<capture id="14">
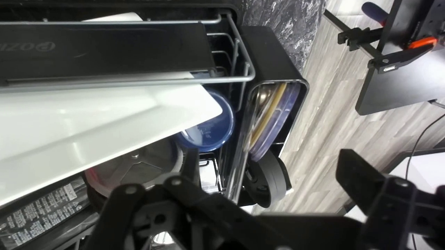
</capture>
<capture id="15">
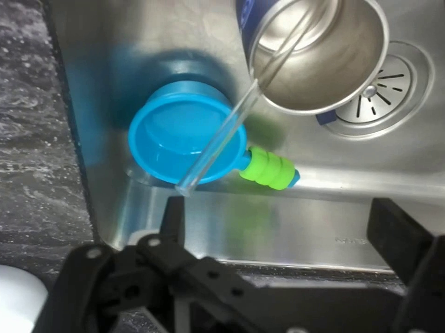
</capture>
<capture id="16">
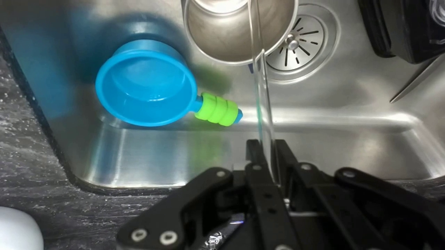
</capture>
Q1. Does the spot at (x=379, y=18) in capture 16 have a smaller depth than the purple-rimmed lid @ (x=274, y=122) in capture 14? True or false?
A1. false

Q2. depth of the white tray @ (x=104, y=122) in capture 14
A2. about 194mm

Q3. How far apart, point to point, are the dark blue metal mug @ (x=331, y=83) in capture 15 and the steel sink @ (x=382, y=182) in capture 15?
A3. about 234mm

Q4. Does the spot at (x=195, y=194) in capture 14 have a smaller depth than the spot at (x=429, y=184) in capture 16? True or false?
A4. true

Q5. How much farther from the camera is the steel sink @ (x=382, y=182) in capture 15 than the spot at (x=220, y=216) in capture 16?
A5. 320mm

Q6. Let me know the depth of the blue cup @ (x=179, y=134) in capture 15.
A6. about 382mm

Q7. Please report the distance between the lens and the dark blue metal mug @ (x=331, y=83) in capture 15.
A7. about 262mm

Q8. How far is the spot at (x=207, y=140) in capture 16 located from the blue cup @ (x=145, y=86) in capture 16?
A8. about 119mm

